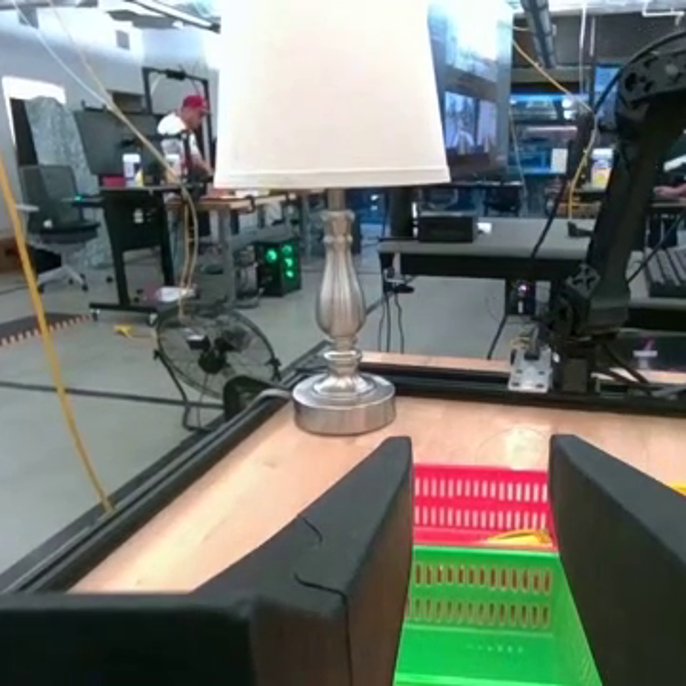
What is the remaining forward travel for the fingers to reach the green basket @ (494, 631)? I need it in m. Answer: 0.225 meters
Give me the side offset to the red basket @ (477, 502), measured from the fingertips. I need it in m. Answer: 0.041 meters right
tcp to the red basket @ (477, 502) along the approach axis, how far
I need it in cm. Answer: 36.1 centimeters
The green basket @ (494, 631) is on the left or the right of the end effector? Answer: right
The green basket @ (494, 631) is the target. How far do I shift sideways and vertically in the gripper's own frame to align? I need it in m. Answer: 0.041 meters right, 0.262 meters down
